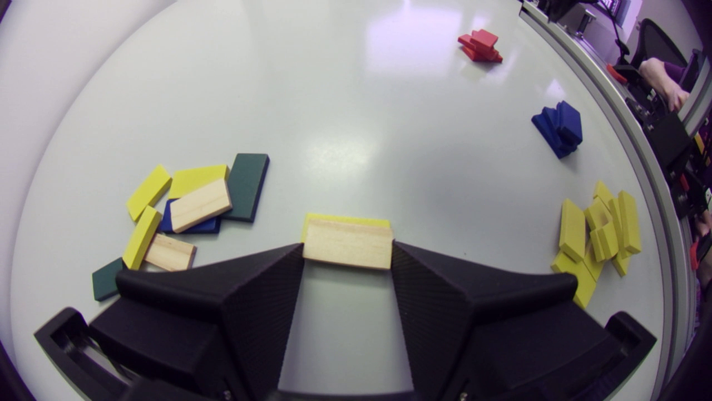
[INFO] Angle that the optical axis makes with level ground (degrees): 64 degrees
